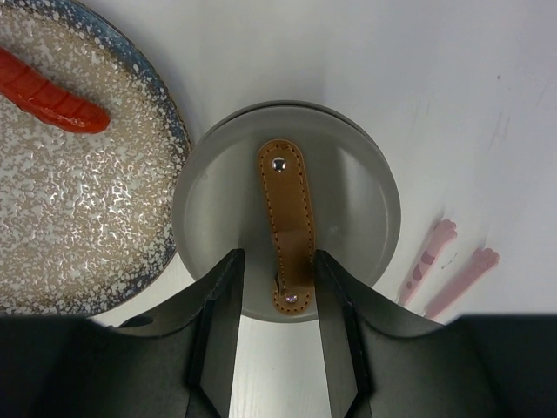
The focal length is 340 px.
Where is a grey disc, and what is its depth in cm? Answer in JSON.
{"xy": [219, 213], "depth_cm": 14.7}
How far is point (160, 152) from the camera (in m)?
0.29
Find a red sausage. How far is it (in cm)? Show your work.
Position in the image: (36, 95)
Edges: (36, 116), (55, 84)
Span in pixels = √((55 - 36)² + (116 - 84)²) = 37 px
Actual span ≈ 2.7 cm
Depth = focal length × actual span / span in pixels = 340 × 2.7 / 37 = 24.8 cm
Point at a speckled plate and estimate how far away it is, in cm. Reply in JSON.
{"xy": [85, 199], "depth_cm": 29.2}
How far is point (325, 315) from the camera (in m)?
0.11
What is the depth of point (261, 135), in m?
0.14
